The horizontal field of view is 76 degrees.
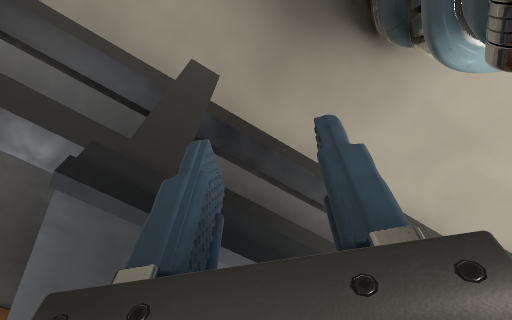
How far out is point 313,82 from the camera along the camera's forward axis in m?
1.107

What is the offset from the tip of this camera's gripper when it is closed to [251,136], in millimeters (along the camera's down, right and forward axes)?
(-46, -14, 523)

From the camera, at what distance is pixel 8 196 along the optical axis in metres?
0.762

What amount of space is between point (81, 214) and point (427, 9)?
1.934ft

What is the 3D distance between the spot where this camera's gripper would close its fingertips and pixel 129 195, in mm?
124

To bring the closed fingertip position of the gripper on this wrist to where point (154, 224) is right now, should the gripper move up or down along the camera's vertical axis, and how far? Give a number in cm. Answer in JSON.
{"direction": "down", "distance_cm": 2.3}

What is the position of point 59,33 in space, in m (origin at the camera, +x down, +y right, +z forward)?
(-0.224, -0.347, 0.575)

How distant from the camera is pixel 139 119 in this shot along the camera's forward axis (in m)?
0.647

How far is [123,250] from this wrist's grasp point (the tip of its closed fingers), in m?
0.180

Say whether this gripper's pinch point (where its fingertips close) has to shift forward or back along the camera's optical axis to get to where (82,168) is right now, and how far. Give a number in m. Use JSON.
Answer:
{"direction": "forward", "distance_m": 0.070}

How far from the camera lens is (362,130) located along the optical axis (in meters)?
1.196

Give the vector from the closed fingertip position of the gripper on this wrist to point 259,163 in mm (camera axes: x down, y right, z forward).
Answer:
(10, 3, 552)

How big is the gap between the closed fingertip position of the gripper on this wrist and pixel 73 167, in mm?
145

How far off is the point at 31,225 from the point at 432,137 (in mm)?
1297

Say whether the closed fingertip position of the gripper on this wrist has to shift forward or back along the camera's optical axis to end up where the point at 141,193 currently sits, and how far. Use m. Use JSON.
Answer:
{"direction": "forward", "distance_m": 0.083}

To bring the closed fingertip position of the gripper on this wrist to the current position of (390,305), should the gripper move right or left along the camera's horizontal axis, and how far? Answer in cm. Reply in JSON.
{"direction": "right", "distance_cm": 1.7}

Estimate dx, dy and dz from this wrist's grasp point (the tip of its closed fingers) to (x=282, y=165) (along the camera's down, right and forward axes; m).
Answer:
(0.015, 0.053, 0.552)

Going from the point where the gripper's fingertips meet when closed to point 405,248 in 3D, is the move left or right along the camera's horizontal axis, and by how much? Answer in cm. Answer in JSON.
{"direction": "right", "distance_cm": 2.4}

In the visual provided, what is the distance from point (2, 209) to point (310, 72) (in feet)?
3.100

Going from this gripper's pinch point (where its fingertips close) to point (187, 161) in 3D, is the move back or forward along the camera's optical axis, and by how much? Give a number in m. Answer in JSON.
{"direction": "back", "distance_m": 0.020}
